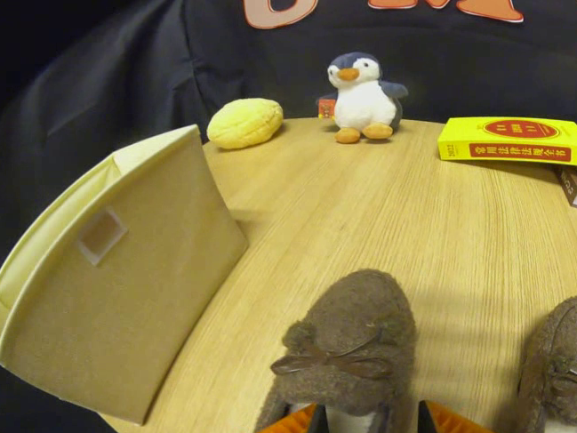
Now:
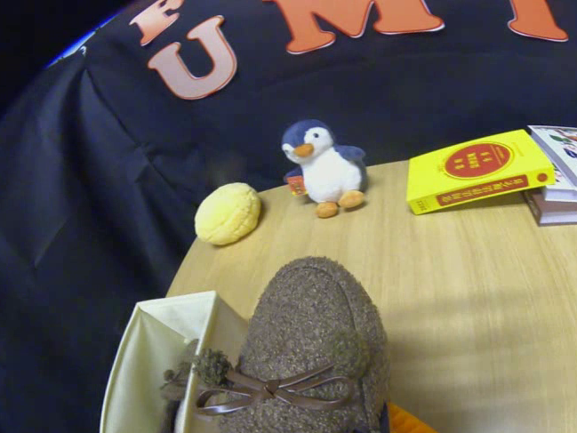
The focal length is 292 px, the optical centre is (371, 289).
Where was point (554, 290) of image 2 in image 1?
out of view
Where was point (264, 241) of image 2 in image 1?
[271, 152]
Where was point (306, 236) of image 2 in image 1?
[315, 155]
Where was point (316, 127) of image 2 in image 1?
[368, 59]
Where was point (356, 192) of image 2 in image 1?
[384, 125]
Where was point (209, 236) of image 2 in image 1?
[218, 135]
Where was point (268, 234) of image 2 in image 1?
[278, 147]
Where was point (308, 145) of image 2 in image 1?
[355, 70]
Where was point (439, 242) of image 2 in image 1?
[462, 189]
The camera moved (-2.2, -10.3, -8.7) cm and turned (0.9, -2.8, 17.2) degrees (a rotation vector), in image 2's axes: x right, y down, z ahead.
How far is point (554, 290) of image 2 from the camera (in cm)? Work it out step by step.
Same point in image 1: out of view, so can't triangulate
Depth by eye ≈ 35.4 cm
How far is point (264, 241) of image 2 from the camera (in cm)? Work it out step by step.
Same point in image 1: (271, 152)
Lens distortion: too large to triangulate
Depth by eye ≈ 58.2 cm
